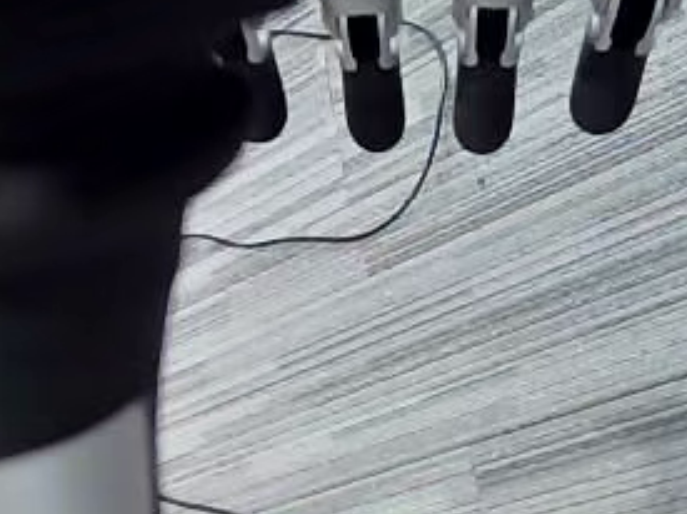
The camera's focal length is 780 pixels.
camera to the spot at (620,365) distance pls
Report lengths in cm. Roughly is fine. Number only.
57

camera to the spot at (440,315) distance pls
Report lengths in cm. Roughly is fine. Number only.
69

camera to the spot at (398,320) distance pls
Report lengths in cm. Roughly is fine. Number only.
72

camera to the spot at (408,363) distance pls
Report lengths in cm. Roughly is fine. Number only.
70

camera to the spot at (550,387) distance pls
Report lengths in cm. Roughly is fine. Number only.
60

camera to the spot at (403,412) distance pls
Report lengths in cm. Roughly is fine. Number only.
68

